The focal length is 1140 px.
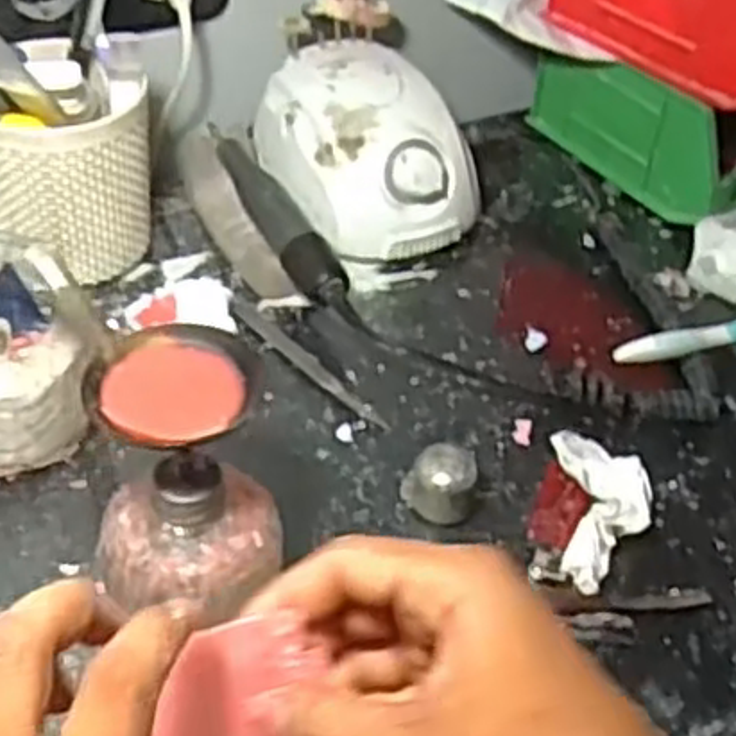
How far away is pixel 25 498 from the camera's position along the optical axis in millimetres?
537

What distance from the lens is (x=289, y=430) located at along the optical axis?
1.882 ft

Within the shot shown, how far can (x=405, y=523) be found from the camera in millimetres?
541

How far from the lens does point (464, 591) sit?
0.344m

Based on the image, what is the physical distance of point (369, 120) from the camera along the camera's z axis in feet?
2.142

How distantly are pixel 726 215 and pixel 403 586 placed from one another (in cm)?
40.5

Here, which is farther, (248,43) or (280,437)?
(248,43)

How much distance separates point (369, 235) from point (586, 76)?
0.196 metres

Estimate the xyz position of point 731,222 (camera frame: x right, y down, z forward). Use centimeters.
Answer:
(21.4, -8.6, 66.4)

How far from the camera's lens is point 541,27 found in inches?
28.09

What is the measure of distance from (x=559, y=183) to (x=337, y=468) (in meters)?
0.284

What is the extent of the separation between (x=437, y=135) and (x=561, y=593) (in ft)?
0.948

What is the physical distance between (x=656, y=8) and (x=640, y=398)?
0.246m

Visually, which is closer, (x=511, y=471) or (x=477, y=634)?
(x=477, y=634)

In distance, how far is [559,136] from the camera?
2.541 feet

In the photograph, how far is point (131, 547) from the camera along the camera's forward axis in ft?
1.516

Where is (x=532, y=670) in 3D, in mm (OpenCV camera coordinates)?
(47, 87, 330)

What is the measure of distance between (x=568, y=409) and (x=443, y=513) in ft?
0.336

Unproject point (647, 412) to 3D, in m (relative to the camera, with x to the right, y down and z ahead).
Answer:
(0.142, 0.022, 0.579)

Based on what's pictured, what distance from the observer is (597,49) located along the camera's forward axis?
704mm

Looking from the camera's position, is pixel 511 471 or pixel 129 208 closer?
pixel 511 471

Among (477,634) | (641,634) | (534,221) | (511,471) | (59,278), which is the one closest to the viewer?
(477,634)

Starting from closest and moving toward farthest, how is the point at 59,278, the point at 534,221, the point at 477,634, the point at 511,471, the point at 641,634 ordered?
1. the point at 477,634
2. the point at 59,278
3. the point at 641,634
4. the point at 511,471
5. the point at 534,221
